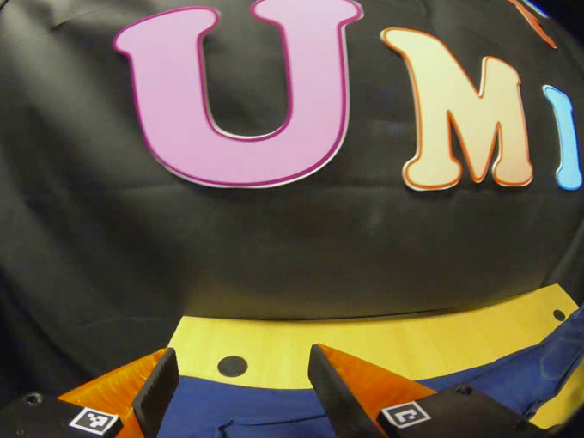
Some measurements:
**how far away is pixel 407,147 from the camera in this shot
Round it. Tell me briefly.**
I'd estimate 35 cm.

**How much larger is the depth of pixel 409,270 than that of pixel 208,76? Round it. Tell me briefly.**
Estimated 16 cm.

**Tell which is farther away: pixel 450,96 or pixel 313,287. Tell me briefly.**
Pixel 313,287 is more distant.

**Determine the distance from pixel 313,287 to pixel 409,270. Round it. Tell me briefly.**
~17 cm

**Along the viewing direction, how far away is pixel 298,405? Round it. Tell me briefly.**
I'd say 32 cm.

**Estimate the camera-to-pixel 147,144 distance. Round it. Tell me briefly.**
Close to 33 cm.

